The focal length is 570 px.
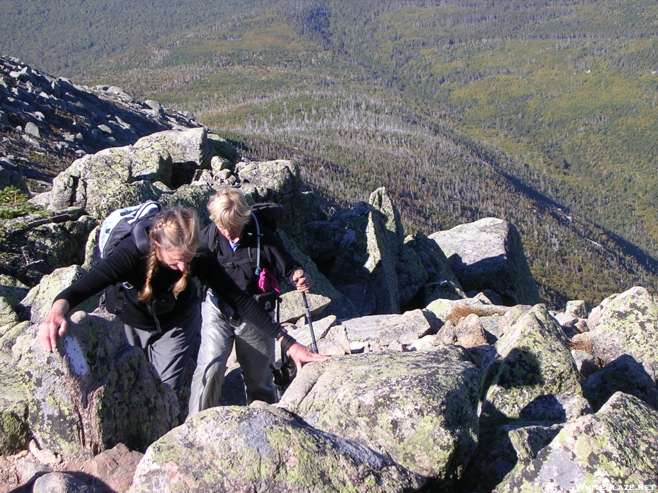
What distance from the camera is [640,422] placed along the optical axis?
233 inches

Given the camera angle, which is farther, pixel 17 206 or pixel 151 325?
pixel 17 206

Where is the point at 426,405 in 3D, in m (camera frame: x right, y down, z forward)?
(0.94, 1.54, 5.54)

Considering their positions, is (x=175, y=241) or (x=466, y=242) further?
(x=466, y=242)

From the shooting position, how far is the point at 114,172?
16.1m

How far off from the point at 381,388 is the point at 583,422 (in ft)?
6.53

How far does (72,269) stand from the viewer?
1004 cm

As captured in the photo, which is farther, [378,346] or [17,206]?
[17,206]

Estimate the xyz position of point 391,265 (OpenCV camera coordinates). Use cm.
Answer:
(255, 77, 2322)

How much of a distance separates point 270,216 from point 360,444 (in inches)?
142

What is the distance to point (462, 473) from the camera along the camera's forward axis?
18.9ft

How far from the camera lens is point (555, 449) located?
18.2 ft

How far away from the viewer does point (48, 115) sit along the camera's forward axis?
180 ft

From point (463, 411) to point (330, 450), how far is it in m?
1.63

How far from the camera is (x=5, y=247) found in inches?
471

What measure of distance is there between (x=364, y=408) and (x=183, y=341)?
92.0 inches

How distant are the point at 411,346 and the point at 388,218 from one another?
17.5 meters

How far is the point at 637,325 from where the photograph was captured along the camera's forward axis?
430 inches

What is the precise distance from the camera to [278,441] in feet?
15.7

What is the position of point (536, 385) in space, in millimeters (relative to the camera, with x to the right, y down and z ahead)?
(2722, 1827, 7504)

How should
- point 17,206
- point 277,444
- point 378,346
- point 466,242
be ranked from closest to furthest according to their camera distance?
point 277,444 < point 378,346 < point 17,206 < point 466,242

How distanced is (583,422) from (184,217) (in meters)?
4.43

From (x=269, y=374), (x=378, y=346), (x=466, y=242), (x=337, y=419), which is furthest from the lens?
(x=466, y=242)
